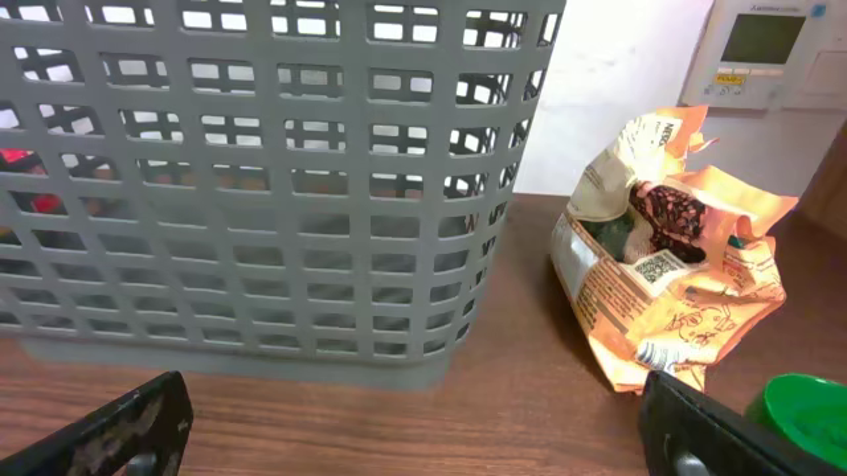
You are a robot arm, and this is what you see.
(1) If the green lid were pushed to the right in the image, would it end up nearer the photo's centre? Format: JSON
Solution: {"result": "no"}
(2) If I crop the image to keep only what lies left of the gripper, will the green lid still be in the crop? Format: JSON
Solution: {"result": "no"}
